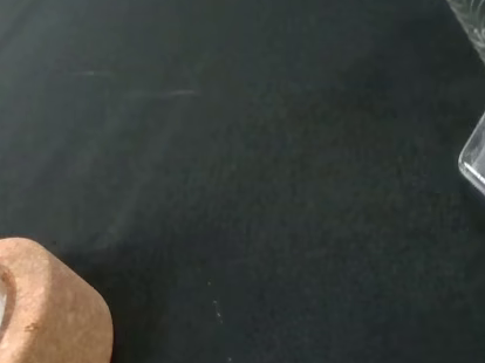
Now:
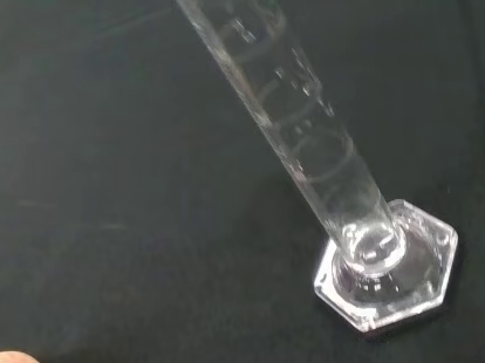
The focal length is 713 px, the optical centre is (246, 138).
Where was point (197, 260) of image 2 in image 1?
[289, 129]
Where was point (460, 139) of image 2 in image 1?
out of view
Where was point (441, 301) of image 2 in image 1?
out of view
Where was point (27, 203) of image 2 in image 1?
[87, 72]
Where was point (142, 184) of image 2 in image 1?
[224, 40]
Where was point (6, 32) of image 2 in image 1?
out of view
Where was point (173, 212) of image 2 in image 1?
[261, 70]
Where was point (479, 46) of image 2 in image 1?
out of view
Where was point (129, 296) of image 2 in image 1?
[192, 178]
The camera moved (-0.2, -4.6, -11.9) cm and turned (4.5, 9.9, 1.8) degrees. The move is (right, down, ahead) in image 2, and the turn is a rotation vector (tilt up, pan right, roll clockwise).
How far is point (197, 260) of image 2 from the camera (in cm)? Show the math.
In image 1: (289, 129)
Lens distortion: small
Corrected for the turn = (289, 129) rotated by (-4.5, -9.9, -1.8) degrees = (166, 186)
Shift in y = 186 - 260 = -74 px
Pixels from centre = 186 - 138 = 48 px
Depth = (focal length · move down - pixels from centre · move ahead) / shift = (713 · (-4.6) - 48 · (-11.9)) / (-74) = (-3279.8 - (-571.2)) / (-74) = -2708.6 / (-74) = 36.6 cm
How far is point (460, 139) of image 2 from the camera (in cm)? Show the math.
In image 1: out of view, so can't triangulate
Depth ≈ 33.5 cm
